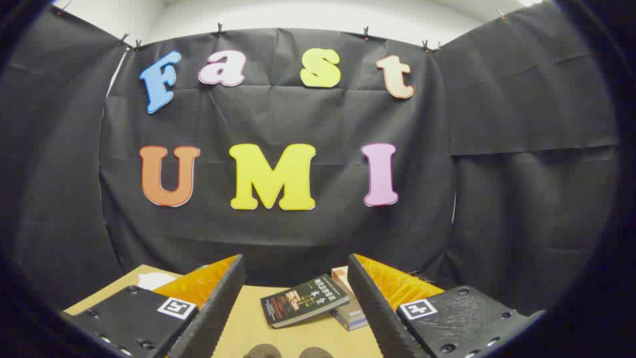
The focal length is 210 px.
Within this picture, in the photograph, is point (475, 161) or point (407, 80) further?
point (407, 80)

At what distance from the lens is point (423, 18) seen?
0.980 meters

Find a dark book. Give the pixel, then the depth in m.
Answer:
(303,300), 0.565 m

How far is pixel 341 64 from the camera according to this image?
0.938 metres

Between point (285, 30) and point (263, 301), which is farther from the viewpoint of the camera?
point (285, 30)

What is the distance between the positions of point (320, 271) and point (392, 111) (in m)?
0.934

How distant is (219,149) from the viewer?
0.838m

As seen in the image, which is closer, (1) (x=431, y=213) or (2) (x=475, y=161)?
(2) (x=475, y=161)

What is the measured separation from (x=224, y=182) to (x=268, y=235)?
31.6cm

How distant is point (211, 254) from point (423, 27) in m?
2.054

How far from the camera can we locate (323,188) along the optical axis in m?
0.904

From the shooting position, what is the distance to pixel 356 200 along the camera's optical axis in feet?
3.025

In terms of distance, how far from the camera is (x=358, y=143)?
93.6cm

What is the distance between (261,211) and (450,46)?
1483 millimetres

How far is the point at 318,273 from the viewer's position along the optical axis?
2.913ft

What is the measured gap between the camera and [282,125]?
87.8cm

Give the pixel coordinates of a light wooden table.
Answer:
(245, 324)

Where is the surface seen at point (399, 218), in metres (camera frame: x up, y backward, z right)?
(-0.222, -0.953, 0.387)

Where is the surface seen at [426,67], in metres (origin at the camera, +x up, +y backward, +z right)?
(0.745, -0.992, 0.672)
